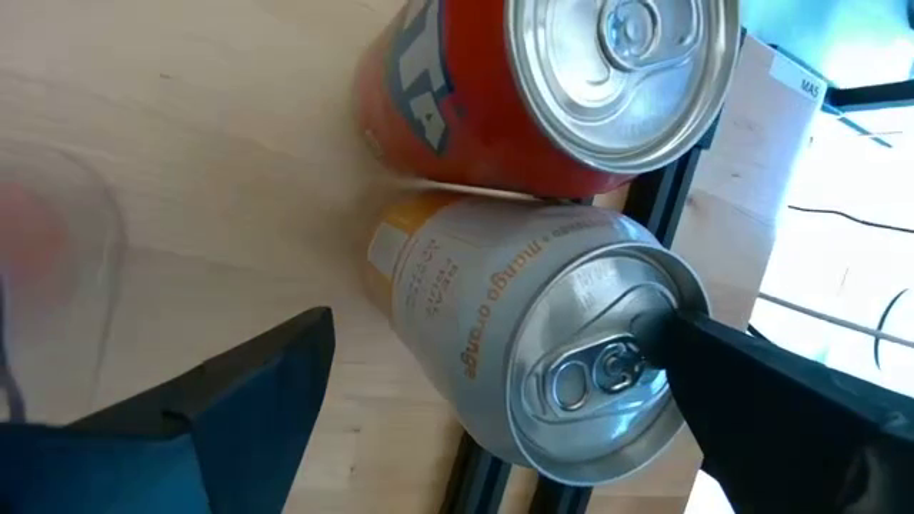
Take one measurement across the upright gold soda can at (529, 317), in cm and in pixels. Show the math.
Real span ~ 5.8 cm
Edges: (500, 459), (553, 206)
Apparent span = sqrt((553 - 500)**2 + (459 - 206)**2) = 258 px
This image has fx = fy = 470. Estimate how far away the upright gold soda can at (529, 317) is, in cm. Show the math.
Depth = focal length * real span / apparent span = 470 * 5.8 / 258 = 10.6 cm
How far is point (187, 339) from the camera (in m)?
0.179
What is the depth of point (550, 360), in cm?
9.2
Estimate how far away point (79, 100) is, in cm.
15.1
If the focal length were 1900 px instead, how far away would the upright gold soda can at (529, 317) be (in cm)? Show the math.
Depth = focal length * real span / apparent span = 1900 * 5.8 / 258 = 42.7 cm
